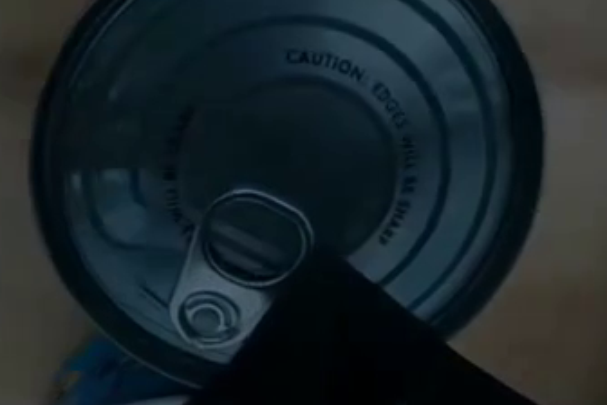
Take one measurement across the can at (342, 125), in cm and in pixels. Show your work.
Real size: about 10.1 cm
Opposite edges: (33, 188), (536, 87)
Size in the image = sqrt((536 - 33)^2 + (188 - 87)^2) = 513 px
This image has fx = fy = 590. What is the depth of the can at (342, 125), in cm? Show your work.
Distance from the camera = focal length * real size / size in the image = 590 * 10.1 / 513 = 11.6 cm
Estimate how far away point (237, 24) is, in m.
0.106
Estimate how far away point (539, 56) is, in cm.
12.8
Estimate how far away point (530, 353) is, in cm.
15.5
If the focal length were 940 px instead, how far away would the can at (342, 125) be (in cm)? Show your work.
Distance from the camera = focal length * real size / size in the image = 940 * 10.1 / 513 = 18.5 cm
